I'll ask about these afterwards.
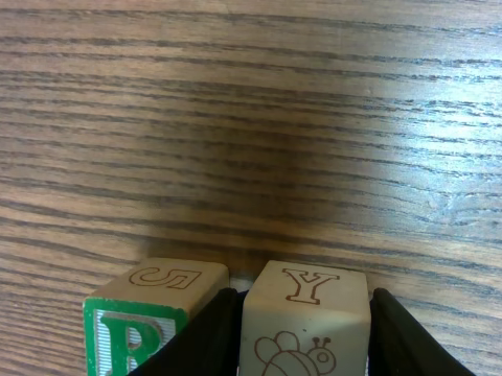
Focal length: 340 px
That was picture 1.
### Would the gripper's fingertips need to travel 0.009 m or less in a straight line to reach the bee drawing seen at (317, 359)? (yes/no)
no

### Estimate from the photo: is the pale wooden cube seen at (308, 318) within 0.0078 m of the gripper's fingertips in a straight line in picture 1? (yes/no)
no

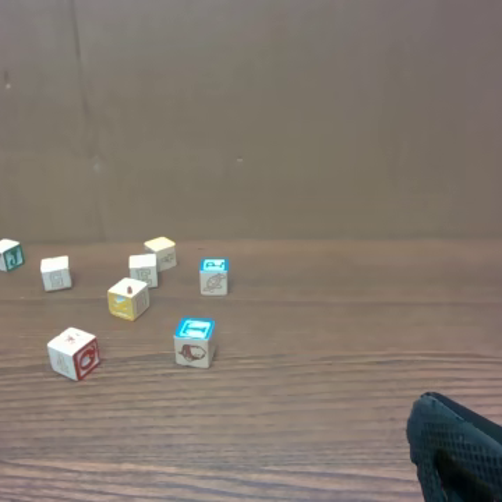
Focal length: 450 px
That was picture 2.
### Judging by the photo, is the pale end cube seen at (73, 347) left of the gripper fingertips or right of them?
left

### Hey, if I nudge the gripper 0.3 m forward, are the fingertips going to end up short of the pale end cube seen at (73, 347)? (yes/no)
no

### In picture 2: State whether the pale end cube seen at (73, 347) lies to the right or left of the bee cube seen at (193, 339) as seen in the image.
left

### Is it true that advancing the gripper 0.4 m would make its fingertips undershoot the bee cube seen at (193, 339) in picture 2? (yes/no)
no

